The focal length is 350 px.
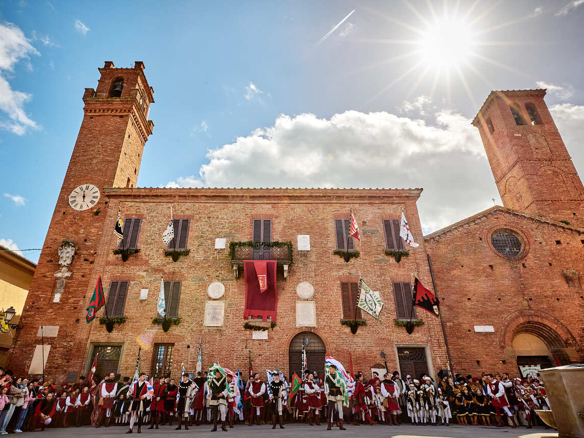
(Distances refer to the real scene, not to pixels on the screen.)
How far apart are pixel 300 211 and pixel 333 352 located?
7.37 meters

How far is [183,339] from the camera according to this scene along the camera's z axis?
52.6 ft

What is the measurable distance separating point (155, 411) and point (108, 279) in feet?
22.6

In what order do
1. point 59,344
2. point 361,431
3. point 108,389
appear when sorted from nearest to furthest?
point 361,431 → point 108,389 → point 59,344

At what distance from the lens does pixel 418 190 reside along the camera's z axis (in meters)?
19.4

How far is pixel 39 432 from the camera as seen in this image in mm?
11343

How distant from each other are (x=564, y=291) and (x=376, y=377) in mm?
11561

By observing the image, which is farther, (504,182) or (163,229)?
(504,182)

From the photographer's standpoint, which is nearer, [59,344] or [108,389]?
[108,389]

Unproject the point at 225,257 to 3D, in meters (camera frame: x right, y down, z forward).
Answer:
(-3.34, 1.95, 17.91)

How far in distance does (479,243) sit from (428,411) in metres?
9.64

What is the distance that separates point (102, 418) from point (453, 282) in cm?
1646

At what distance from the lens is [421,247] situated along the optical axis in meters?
18.2

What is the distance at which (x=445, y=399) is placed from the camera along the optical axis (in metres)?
13.2

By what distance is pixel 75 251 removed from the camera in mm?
17959

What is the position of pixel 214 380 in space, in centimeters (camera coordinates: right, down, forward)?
(-249, 522, 1148)

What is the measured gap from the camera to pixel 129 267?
58.0 ft

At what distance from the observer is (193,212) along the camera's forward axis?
19.2 m

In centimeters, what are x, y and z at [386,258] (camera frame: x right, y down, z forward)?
(483, 204, 1786)

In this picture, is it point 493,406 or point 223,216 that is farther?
point 223,216

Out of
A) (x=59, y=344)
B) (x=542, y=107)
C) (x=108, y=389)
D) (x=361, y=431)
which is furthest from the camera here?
(x=542, y=107)

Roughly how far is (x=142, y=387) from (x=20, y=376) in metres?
7.42

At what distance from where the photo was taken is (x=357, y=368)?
1548cm
